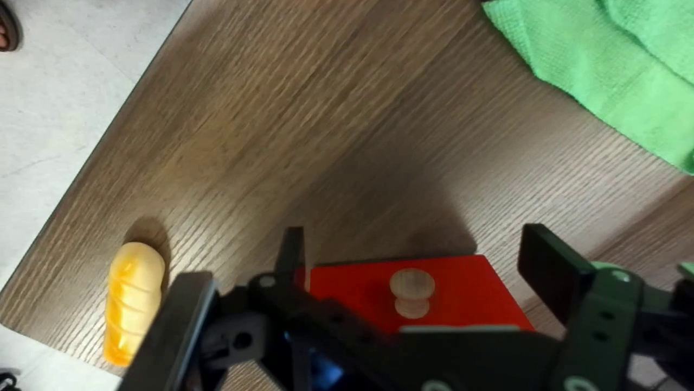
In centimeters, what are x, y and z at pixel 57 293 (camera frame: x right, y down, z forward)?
(-19.9, 6.5, 27.1)

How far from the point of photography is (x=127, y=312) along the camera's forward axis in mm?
248

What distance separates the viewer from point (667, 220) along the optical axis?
262mm

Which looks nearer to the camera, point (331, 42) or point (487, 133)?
point (331, 42)

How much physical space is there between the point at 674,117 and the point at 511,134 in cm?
8.8

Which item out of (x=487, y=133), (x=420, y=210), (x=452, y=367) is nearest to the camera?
(x=452, y=367)

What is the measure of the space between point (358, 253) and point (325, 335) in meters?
0.181

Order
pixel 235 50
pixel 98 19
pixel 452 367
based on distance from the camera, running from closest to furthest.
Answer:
pixel 452 367 < pixel 235 50 < pixel 98 19

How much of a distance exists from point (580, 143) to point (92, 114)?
1055 mm

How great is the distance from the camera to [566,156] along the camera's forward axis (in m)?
0.238

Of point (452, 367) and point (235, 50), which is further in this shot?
point (235, 50)

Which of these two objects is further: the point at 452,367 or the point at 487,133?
the point at 487,133

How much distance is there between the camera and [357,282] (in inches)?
9.68

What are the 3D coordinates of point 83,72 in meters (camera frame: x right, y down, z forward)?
(-0.605, -0.285, 0.909)

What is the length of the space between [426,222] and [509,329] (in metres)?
0.161

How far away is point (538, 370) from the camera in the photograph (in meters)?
0.073

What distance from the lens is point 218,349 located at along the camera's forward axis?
11.3 centimetres

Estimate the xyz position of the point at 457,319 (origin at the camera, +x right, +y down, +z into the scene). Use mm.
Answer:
(55, 62, 203)

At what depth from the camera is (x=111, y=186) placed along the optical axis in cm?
23.6

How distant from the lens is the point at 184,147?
0.226 metres

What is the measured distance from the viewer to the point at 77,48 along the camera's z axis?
884 millimetres

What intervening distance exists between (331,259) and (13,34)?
997mm

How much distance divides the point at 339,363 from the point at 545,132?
202 millimetres
